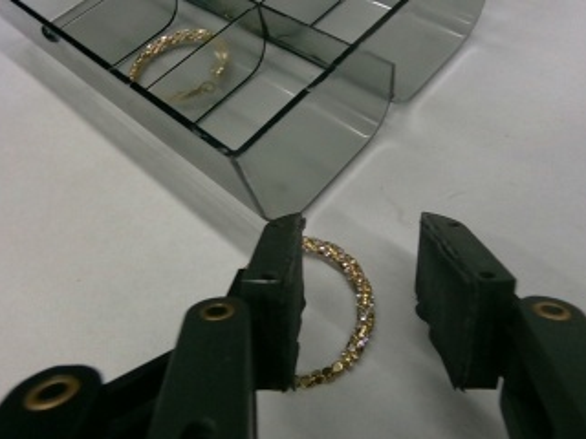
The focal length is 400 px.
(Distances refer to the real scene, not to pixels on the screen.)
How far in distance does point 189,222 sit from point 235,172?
4.8cm

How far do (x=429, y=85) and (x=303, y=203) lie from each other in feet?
0.227

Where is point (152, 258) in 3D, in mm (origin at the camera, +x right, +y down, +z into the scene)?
(-45, 13, 134)

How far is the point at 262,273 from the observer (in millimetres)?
71

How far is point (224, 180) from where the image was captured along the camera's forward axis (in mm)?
116

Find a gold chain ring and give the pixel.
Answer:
[363, 293]

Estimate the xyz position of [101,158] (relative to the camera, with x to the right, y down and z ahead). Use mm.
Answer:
(-73, -24, 159)

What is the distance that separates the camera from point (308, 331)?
11.3 cm

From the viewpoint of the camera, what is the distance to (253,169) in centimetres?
9.8

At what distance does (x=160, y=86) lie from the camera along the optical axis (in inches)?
6.70

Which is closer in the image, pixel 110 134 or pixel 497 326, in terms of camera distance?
pixel 497 326

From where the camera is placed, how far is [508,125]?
13.3 cm

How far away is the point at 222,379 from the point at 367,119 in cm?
10.9

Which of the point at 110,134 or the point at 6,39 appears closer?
the point at 110,134

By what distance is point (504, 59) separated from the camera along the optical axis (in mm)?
147

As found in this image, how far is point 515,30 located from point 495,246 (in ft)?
0.324

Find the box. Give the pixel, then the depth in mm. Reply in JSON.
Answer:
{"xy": [306, 156], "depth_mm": 123}

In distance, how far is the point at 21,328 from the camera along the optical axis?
0.130 metres
